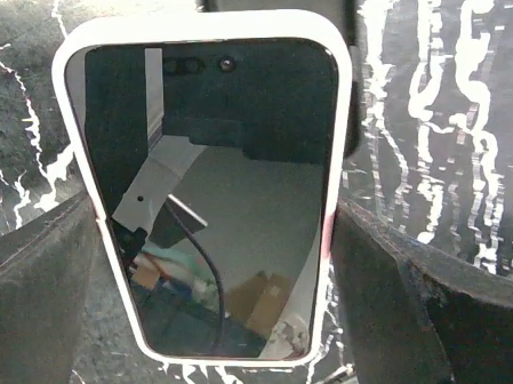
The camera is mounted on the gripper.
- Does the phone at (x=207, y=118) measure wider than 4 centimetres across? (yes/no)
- Yes
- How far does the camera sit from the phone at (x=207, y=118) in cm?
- About 12.4 centimetres
